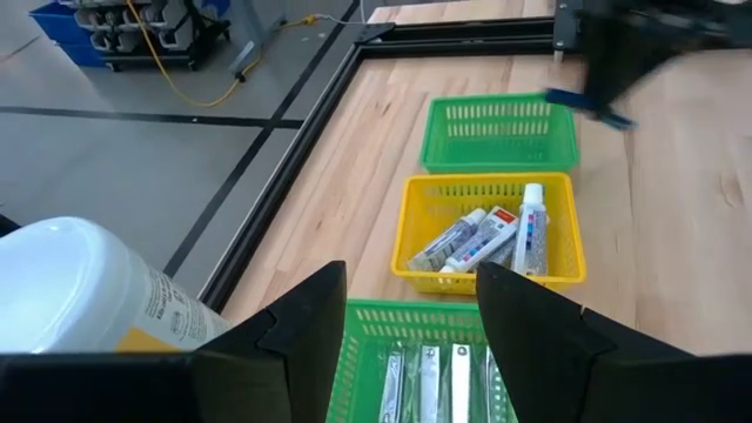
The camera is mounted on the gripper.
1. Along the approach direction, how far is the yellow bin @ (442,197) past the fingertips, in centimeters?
27.9
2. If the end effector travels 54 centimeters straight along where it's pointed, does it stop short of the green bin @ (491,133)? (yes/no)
no
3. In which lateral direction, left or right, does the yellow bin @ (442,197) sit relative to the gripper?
right
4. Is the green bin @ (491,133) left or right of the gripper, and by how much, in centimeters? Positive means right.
12.6
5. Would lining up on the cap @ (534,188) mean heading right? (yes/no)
yes
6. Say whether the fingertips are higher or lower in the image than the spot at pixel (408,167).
lower
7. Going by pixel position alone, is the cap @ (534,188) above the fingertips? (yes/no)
yes
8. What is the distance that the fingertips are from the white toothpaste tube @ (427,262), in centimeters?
24.8
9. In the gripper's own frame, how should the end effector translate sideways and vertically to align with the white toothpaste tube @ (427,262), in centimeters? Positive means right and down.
3.3, 10.7
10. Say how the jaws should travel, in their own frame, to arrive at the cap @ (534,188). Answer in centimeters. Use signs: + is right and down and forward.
13.1, 4.1, 23.9
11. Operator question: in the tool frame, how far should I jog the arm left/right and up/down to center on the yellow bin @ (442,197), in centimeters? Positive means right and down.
5.4, 6.2
